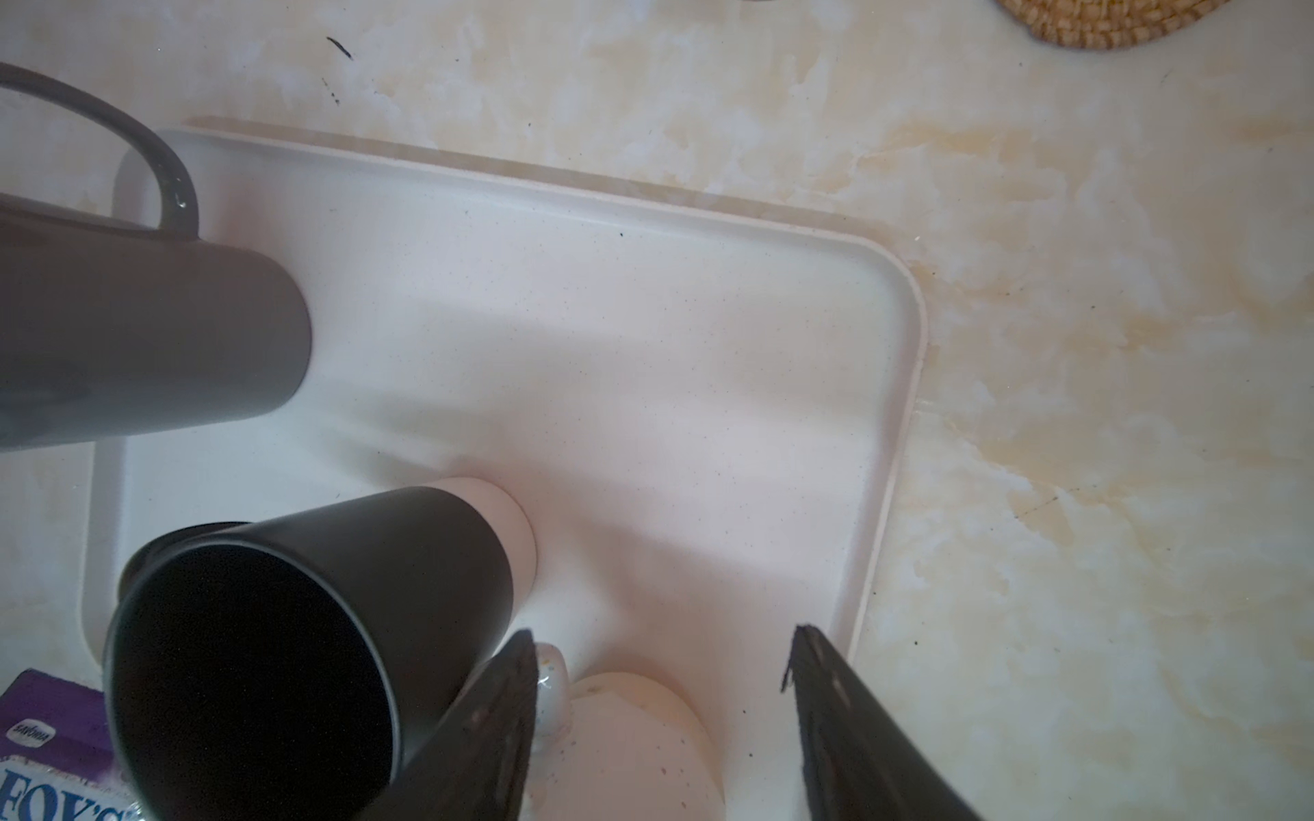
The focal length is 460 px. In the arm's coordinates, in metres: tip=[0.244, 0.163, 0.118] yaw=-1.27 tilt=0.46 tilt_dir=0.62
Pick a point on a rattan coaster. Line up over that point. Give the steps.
Rattan coaster: at (1078, 32)
Where the gripper would land: (698, 515)
Offset right in the picture ≈ 0.137 m
Offset up in the picture ≈ 0.173 m
Picture right, in the arm's axes = (cos(yaw), sin(yaw)) = (cos(-1.27), sin(-1.27)) = (0.296, -0.955)
Picture up, in the arm's axes = (-sin(yaw), cos(yaw)) = (0.955, 0.296)
Move = offset right × picture right + offset up × picture up = 0.137 × (0.296, -0.955) + 0.173 × (0.955, 0.296) = (0.206, -0.080) m
New position = tip + move = (0.244, 0.163) + (0.206, -0.080) = (0.450, 0.083) m
Length of the move = √(0.206² + (-0.080)²) = 0.221 m
Lined up already (within 0.02 m)? 0.221 ≥ 0.02, so no
